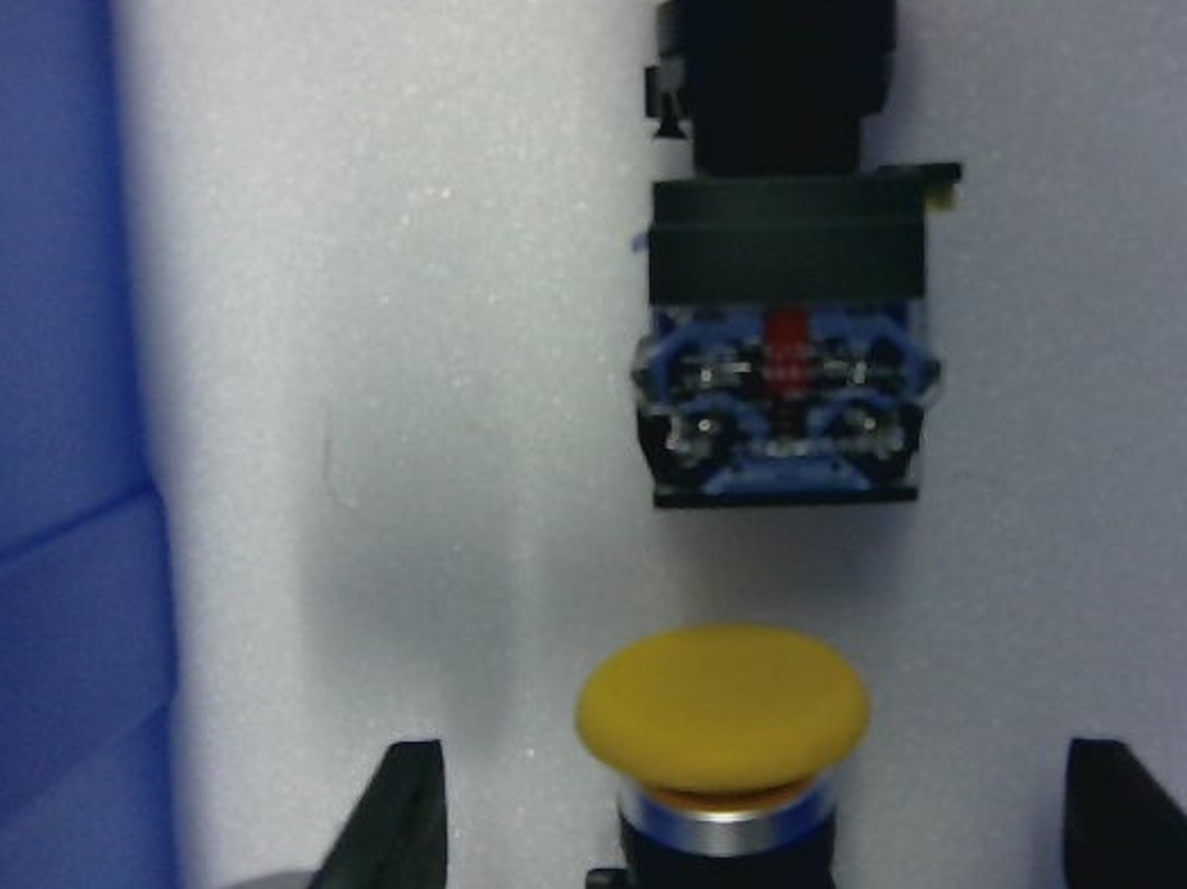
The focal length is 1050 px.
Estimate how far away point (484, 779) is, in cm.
16.2
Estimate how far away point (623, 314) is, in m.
0.152
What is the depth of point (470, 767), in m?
0.162
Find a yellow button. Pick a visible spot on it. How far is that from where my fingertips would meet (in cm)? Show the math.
Where the fingertips would meet: at (766, 764), depth ≈ 16.0 cm
Yellow button: at (711, 710), depth ≈ 13.6 cm
Forward = object depth − fingertip depth = 13.6 − 16.0 = -2.4 cm
Right of the fingertips ≈ -0.9 cm
Down from the fingertips ≈ -1.6 cm
Total distance = √(forward² + right² + down²) = √((-2.4)² + (-0.9)² + (-1.6)²) = 3.0 cm
